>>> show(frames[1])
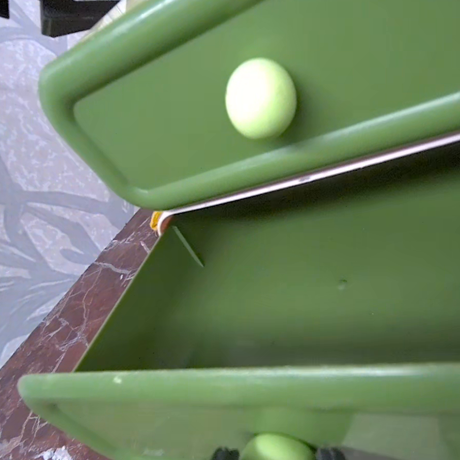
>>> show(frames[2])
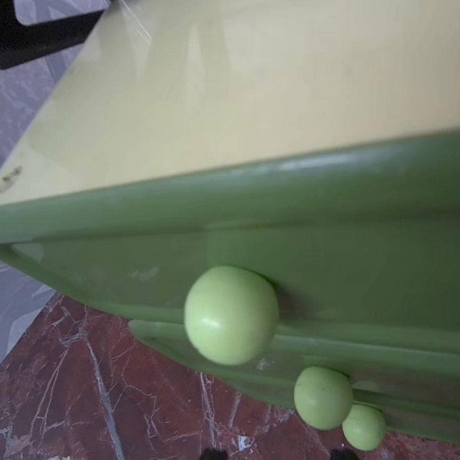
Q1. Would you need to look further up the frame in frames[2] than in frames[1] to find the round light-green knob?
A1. no

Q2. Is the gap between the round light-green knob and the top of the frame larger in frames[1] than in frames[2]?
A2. no

